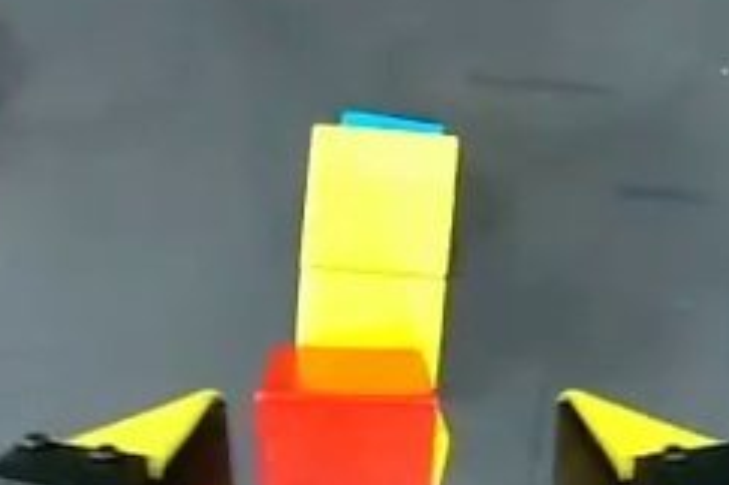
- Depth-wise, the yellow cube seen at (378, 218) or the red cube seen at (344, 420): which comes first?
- the red cube
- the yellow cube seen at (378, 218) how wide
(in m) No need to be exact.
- 0.03 m
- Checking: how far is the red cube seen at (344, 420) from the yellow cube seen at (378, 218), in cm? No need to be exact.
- 4 cm
